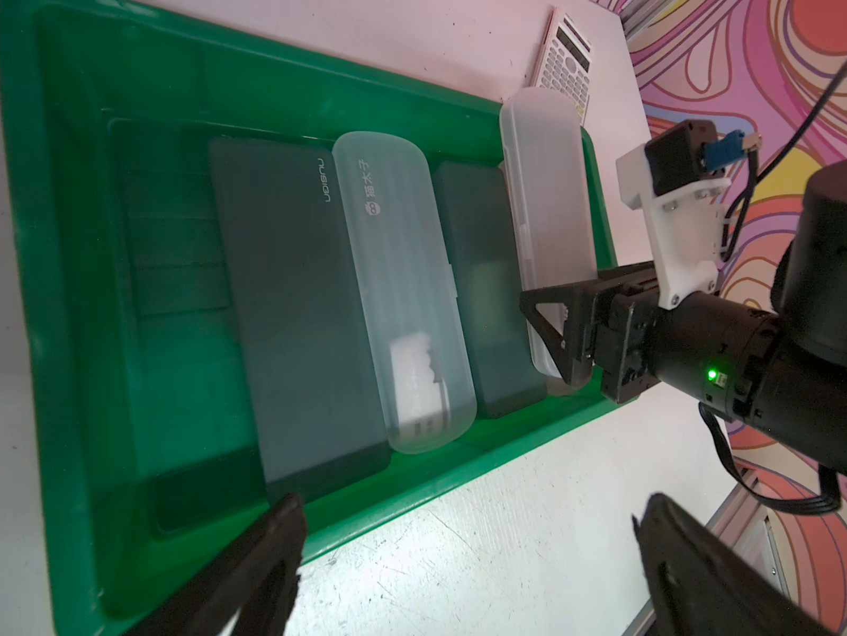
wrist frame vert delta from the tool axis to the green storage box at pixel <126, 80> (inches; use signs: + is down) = -4.1
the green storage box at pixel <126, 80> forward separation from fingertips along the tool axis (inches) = 5.9
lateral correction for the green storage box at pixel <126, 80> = left
